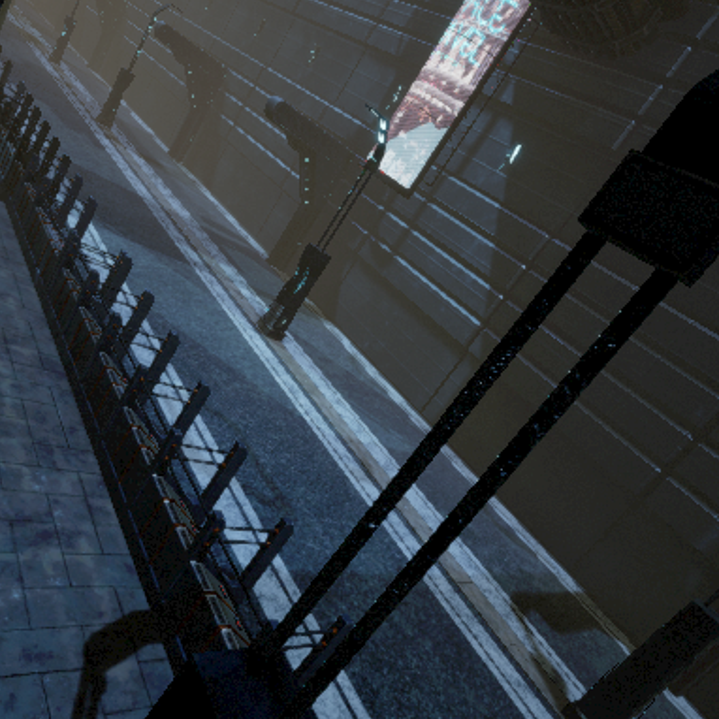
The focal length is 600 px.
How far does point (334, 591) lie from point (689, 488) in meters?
8.70

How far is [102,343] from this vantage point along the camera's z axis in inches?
305

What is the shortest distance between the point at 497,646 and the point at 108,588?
6092 mm

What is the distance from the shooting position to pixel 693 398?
1277 cm

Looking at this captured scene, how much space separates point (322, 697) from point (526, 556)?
807 centimetres

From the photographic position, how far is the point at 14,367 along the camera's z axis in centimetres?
765

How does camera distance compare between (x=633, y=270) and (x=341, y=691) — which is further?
(x=633, y=270)

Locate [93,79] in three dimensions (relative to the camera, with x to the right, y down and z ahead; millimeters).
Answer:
(-16601, -17118, 38652)

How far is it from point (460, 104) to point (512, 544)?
1374 cm

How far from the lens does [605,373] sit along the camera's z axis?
14171 mm

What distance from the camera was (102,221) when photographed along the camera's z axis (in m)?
15.2

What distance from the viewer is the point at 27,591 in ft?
16.2

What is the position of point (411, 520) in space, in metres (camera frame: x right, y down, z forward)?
(0.94, 2.99, 10.85)

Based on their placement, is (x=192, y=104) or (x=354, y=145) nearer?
(x=354, y=145)

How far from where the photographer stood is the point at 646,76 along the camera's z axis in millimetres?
15696

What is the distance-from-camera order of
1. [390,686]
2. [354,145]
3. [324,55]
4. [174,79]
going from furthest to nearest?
[174,79], [324,55], [354,145], [390,686]

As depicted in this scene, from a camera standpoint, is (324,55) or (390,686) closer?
(390,686)

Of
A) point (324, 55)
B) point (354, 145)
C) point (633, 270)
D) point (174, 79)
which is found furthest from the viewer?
point (174, 79)

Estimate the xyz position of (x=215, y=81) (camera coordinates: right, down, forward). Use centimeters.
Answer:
(-698, -1316, 3013)

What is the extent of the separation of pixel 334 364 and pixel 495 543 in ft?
21.8

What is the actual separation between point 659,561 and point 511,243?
8.80 m

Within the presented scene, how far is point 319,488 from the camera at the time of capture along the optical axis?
982cm

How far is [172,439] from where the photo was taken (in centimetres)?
605
